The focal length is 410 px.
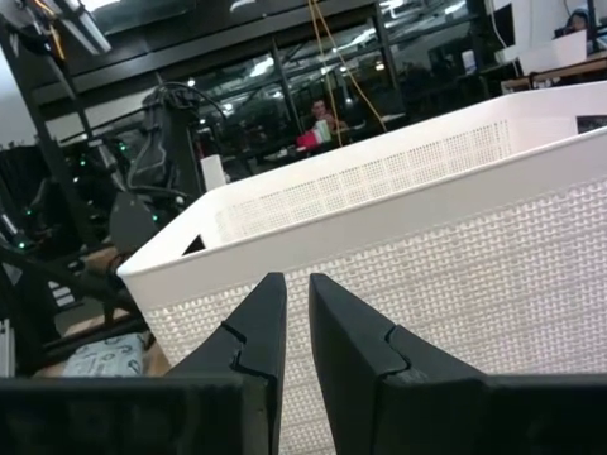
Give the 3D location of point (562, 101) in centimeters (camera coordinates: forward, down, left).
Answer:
(39.5, -11.5, -23.4)

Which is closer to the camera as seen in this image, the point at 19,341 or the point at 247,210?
the point at 247,210

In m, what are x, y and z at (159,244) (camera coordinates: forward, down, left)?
(0.297, 0.013, 0.107)

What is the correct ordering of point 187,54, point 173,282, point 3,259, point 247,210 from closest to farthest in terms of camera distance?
point 173,282
point 247,210
point 3,259
point 187,54

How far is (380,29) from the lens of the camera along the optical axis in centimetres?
435.6

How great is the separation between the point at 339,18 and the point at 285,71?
812 millimetres

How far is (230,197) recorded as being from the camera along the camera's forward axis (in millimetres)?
492

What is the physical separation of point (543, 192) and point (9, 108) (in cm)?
362.1

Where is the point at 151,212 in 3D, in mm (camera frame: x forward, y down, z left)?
(499, -18, 191)

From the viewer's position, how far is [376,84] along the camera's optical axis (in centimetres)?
439.4

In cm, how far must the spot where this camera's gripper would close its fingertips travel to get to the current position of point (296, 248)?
9.9

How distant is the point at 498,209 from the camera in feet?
0.674

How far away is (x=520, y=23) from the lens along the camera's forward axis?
3.758 m

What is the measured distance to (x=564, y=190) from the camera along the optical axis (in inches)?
8.01

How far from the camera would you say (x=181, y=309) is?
0.715 feet

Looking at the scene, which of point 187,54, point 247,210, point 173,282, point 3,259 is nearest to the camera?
point 173,282

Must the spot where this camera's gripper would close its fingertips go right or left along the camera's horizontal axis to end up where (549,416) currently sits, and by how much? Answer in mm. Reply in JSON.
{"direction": "right", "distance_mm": 21}

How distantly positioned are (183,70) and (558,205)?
4378 millimetres

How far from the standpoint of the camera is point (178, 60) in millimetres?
4014

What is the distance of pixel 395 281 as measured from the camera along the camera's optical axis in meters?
0.217

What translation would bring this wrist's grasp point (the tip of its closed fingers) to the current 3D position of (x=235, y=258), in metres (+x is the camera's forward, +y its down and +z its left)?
(0.098, -0.002, 0.035)

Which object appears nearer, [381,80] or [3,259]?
[3,259]

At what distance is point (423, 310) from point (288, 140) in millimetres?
4216

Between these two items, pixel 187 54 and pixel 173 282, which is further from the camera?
pixel 187 54

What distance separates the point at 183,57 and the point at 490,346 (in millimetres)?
4381

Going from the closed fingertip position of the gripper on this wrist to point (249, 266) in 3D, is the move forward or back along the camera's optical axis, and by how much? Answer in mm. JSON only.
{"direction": "forward", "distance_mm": 100}

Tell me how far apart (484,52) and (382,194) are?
4.457 m
